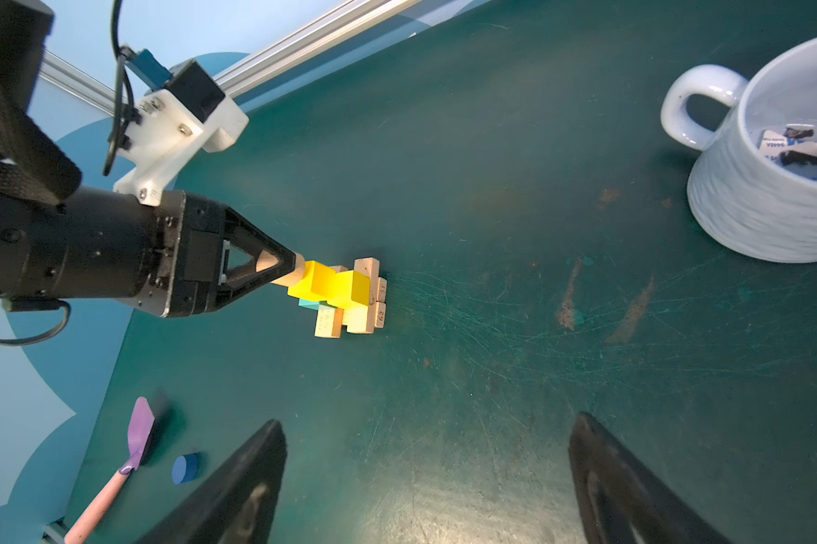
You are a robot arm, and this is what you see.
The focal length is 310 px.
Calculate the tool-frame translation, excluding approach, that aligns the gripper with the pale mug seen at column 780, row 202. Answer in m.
Right: 0.199 m, up: 0.034 m.
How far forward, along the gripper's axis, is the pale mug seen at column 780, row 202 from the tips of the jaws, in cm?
10.1 cm.
